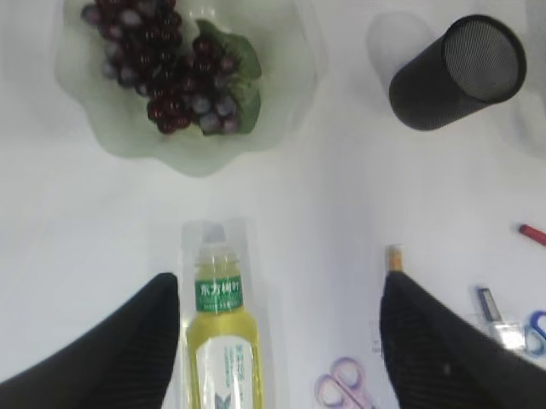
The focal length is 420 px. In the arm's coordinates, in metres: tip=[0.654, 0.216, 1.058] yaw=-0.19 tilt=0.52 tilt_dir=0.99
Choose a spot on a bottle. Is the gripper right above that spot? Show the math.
Bottle: at (223, 338)
Going straight down, the gripper lands at: (216, 259)
Offset right in the image: about 0.006 m
Offset up in the image: about -0.062 m
Image right, in the arm's axes = (cos(yaw), sin(yaw)) = (cos(-0.19), sin(-0.19)) = (0.982, -0.189)
Image up, in the arm's axes = (-sin(yaw), cos(yaw)) = (0.189, 0.982)
Move = offset right * image right + offset up * image up = 0.006 * (0.982, -0.189) + (-0.062) * (0.189, 0.982) = (-0.006, -0.062) m
New position = tip + move = (0.654, 0.216) + (-0.006, -0.062) = (0.648, 0.154) m
Distance to move = sqrt((-0.006)^2 + (-0.062)^2) = 0.062 m
Lined up (within 0.02 m)? 0.062 >= 0.02, so no
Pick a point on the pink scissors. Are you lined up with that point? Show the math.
Pink scissors: at (339, 389)
Going straight down, the gripper lands at: (216, 259)
Offset right in the image: about 0.127 m
Offset up in the image: about -0.128 m
Image right, in the arm's axes = (cos(yaw), sin(yaw)) = (cos(-0.19), sin(-0.19)) = (0.982, -0.189)
Image up, in the arm's axes = (-sin(yaw), cos(yaw)) = (0.189, 0.982)
Move = offset right * image right + offset up * image up = 0.127 * (0.982, -0.189) + (-0.128) * (0.189, 0.982) = (0.101, -0.150) m
New position = tip + move = (0.654, 0.216) + (0.101, -0.150) = (0.755, 0.066) m
Distance to move = sqrt(0.101^2 + (-0.150)^2) = 0.181 m
Lined up (within 0.02 m)? 0.181 >= 0.02, so no
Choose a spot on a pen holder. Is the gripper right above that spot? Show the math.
Pen holder: at (473, 68)
Going straight down, the gripper lands at: (216, 259)
Offset right in the image: about 0.258 m
Offset up in the image: about 0.192 m
Image right, in the arm's axes = (cos(yaw), sin(yaw)) = (cos(-0.19), sin(-0.19)) = (0.982, -0.189)
Image up, in the arm's axes = (-sin(yaw), cos(yaw)) = (0.189, 0.982)
Move = offset right * image right + offset up * image up = 0.258 * (0.982, -0.189) + 0.192 * (0.189, 0.982) = (0.290, 0.140) m
New position = tip + move = (0.654, 0.216) + (0.290, 0.140) = (0.944, 0.356) m
Distance to move = sqrt(0.290^2 + 0.140^2) = 0.322 m
Lined up (within 0.02 m)? 0.322 >= 0.02, so no
